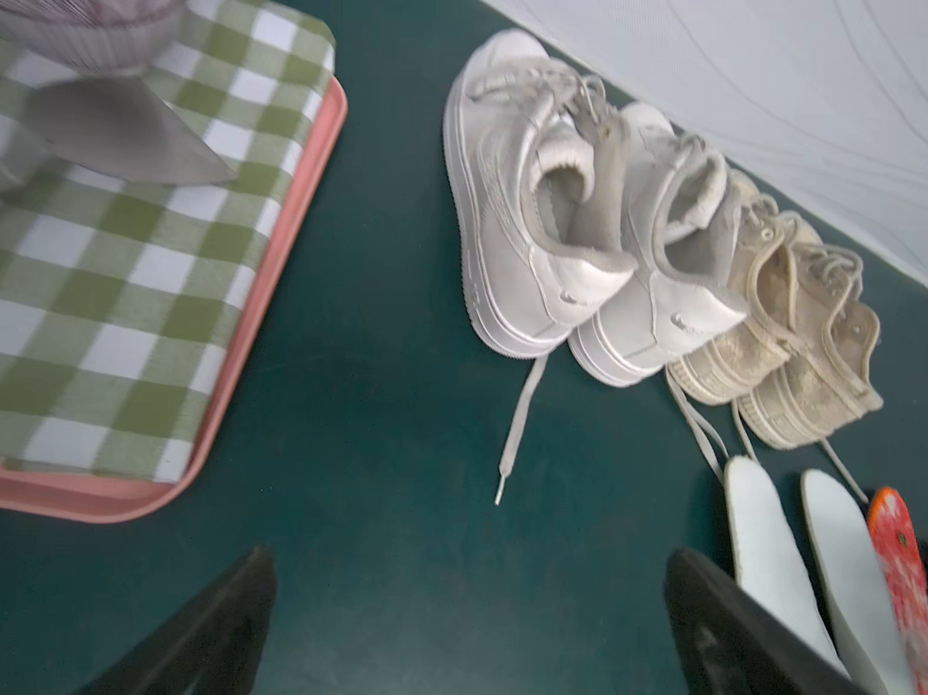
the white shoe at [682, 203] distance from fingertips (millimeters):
281
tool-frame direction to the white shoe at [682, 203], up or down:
up
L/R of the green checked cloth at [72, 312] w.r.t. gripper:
left
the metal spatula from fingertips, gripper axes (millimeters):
201 left / 93 up / 182 forward
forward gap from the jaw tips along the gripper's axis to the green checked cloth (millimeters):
119
